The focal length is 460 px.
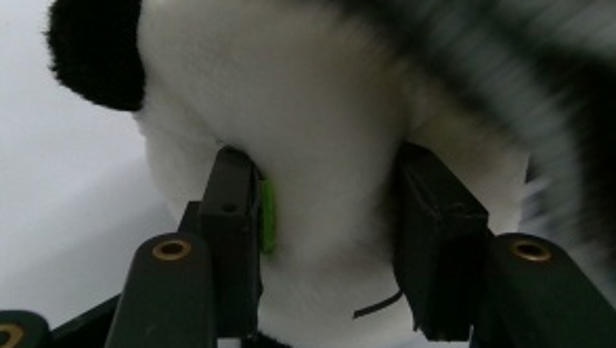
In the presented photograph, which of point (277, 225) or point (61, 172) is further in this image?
point (61, 172)

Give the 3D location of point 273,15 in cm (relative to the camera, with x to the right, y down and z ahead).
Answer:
(-0.8, -3.5, 10.0)

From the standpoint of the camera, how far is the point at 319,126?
10.7 centimetres

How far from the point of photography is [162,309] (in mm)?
56

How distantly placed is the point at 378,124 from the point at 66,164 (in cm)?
13.3

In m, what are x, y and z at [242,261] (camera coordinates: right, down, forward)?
(-0.011, 0.014, 0.075)

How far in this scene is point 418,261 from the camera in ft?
0.280

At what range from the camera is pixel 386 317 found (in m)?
0.112

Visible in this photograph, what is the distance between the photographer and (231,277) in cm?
7.6

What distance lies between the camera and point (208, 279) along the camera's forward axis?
0.206 ft

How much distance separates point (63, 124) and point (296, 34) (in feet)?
0.433

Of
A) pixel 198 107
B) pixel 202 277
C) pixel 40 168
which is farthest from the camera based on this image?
pixel 40 168

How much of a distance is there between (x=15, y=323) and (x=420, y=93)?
3.72 inches

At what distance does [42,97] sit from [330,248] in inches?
6.19

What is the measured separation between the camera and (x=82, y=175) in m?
0.176

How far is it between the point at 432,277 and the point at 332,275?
0.028 metres

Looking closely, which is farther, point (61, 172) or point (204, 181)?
point (61, 172)

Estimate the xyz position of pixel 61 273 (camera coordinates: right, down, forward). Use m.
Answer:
(-0.085, 0.035, 0.154)

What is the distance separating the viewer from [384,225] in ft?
0.323

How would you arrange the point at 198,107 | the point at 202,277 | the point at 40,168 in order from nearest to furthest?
1. the point at 202,277
2. the point at 198,107
3. the point at 40,168

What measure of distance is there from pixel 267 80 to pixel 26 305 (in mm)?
113

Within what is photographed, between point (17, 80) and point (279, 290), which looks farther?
point (17, 80)

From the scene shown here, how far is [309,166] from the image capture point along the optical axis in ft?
0.301
